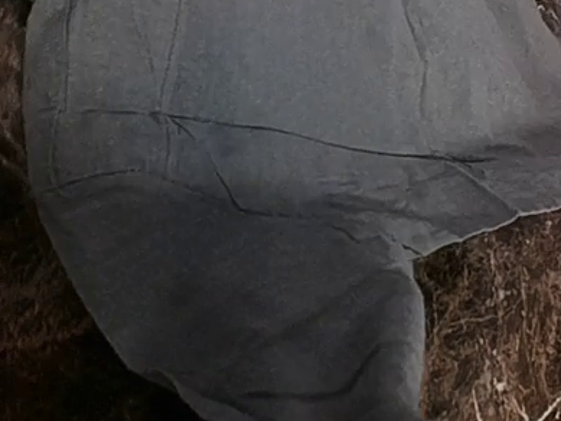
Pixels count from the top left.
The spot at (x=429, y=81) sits 38.6 centimeters from the camera.
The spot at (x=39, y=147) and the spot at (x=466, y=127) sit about 32.9 centimeters from each other.
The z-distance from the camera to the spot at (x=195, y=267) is 23.8 centimeters.
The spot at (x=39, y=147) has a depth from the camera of 22.8 centimeters.
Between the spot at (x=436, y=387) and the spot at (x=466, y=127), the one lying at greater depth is the spot at (x=466, y=127).
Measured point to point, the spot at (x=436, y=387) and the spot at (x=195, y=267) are 20.5 centimeters apart.
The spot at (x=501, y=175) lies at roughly 39.1 centimeters from the camera.
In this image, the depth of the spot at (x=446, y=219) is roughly 34.2 centimeters.
